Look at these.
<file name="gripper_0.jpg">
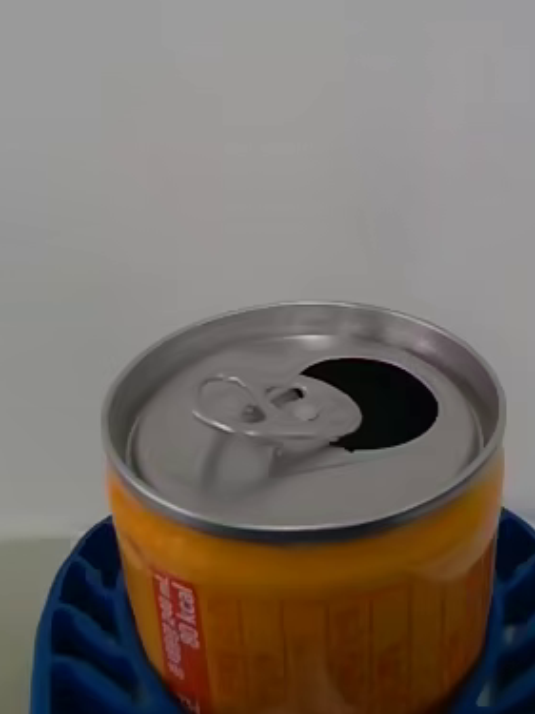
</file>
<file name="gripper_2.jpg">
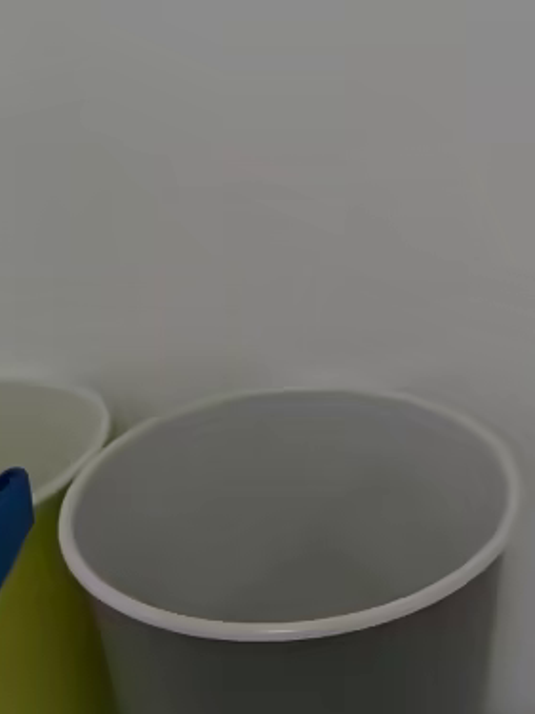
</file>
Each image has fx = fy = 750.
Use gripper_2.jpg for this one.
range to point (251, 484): 449 mm
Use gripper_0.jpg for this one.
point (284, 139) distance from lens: 304 mm
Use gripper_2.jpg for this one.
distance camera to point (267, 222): 424 mm
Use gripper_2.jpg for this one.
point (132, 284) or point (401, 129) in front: point (401, 129)
